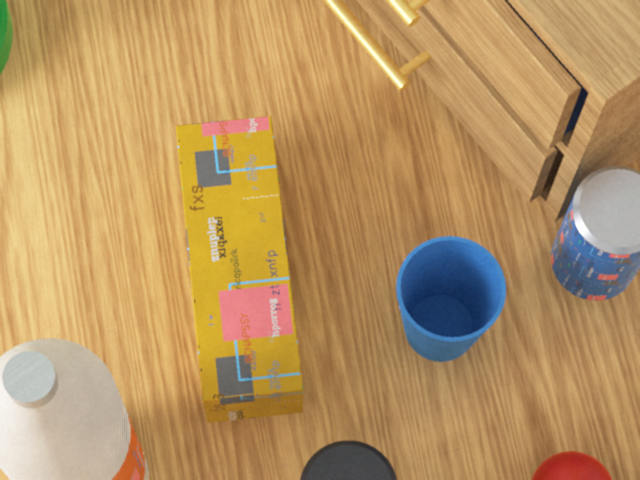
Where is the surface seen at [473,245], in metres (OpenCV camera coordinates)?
(0.108, 0.004, 1.263)

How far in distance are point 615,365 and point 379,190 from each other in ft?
0.73

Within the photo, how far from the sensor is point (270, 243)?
1.29 meters

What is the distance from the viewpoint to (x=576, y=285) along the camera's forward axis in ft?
4.37

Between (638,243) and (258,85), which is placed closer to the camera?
(638,243)

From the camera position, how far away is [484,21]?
1.21 metres

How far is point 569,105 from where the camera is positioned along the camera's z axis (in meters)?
1.19

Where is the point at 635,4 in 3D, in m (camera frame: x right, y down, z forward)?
(0.207, -0.154, 1.172)

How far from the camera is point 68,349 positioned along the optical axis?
108.3 centimetres

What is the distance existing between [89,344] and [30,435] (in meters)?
0.30

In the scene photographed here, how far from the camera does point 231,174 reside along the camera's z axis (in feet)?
4.29

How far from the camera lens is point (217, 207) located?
4.268 ft

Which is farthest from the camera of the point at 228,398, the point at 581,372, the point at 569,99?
the point at 581,372

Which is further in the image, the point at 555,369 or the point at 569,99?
the point at 555,369

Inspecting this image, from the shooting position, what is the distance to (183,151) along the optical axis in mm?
1314

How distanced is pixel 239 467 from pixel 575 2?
41.9cm

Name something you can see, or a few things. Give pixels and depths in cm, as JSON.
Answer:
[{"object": "cup", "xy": [449, 296], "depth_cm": 135.2}, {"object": "can", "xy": [600, 235], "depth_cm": 124.4}]

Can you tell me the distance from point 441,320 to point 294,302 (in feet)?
0.37
